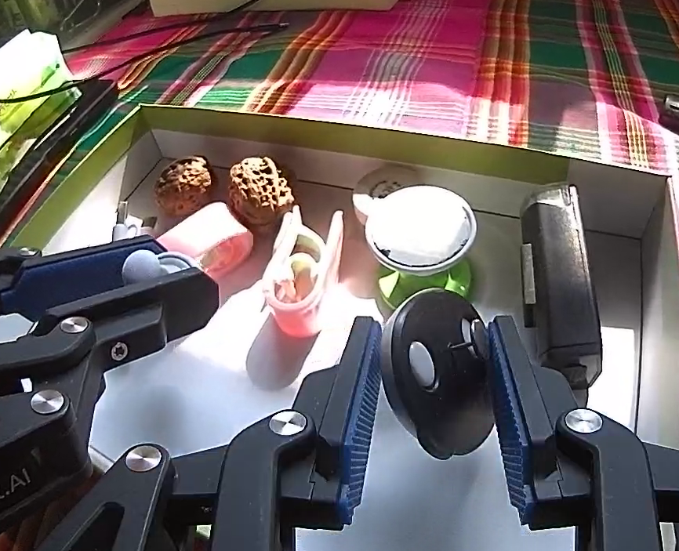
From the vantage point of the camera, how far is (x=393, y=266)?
140 millimetres

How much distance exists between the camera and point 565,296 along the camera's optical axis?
0.126 metres

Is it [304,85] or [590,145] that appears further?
[304,85]

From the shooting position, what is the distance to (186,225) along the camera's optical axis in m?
0.177

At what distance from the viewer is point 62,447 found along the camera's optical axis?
0.076m

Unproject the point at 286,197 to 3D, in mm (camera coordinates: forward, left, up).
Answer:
(184, 21, 29)

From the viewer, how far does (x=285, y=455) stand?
7.9 cm

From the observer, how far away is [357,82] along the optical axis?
26.0cm

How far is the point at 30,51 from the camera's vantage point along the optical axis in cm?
29.7

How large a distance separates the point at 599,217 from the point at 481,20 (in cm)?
20.8

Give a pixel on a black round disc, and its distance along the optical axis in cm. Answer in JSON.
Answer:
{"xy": [440, 376], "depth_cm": 10.3}

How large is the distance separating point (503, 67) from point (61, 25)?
472mm

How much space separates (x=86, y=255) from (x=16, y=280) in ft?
0.084

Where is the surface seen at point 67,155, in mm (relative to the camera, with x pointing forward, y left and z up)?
(273, 181, 69)

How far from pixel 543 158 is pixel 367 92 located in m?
0.130

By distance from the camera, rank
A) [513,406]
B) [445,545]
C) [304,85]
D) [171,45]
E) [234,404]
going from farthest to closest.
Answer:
[171,45] → [304,85] → [234,404] → [445,545] → [513,406]

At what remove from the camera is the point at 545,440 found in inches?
2.87

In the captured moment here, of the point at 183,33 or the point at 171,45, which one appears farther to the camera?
the point at 183,33
